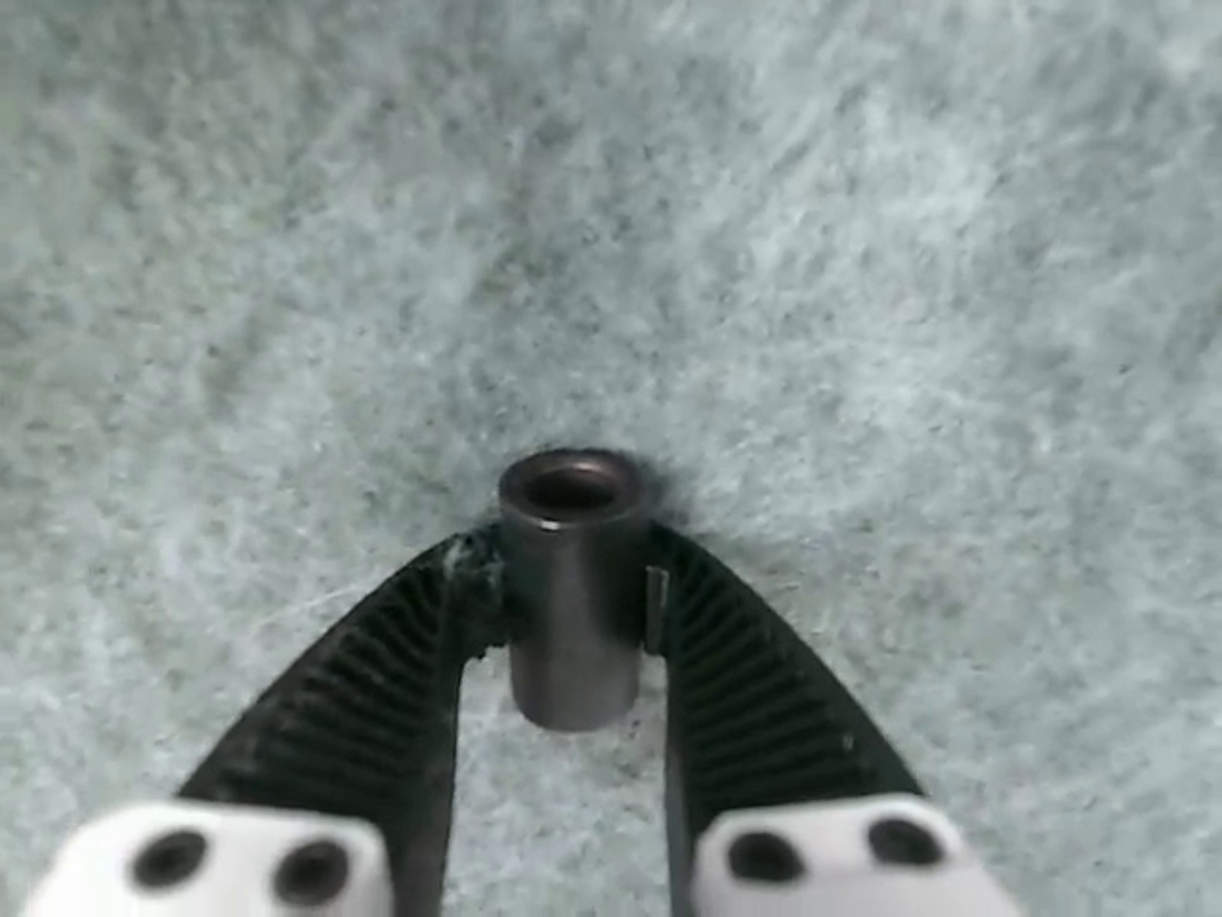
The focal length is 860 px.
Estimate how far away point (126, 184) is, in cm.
9.3
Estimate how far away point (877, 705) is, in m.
0.133
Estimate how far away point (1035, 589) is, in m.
0.123
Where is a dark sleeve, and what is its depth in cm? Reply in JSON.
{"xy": [569, 574], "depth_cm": 10.3}
